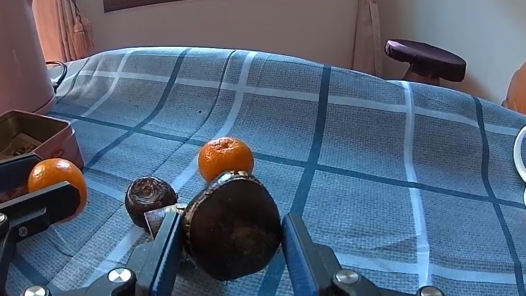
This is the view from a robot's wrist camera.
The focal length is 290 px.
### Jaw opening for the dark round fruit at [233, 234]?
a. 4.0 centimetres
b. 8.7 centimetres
a

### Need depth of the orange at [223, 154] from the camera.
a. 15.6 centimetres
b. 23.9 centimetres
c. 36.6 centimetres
b

